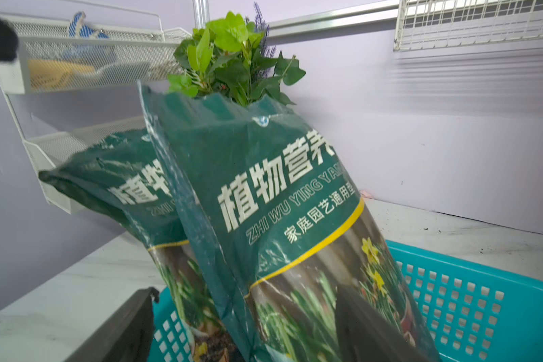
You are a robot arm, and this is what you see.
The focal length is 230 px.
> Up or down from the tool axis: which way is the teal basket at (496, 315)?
down
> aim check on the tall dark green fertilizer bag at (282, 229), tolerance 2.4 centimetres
No
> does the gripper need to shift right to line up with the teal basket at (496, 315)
Yes
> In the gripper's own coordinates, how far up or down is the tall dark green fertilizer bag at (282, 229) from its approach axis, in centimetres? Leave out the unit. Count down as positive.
3.0
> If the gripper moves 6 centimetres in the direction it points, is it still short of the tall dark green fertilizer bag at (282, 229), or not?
Yes
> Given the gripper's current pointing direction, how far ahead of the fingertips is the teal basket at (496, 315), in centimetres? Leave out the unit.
8.7
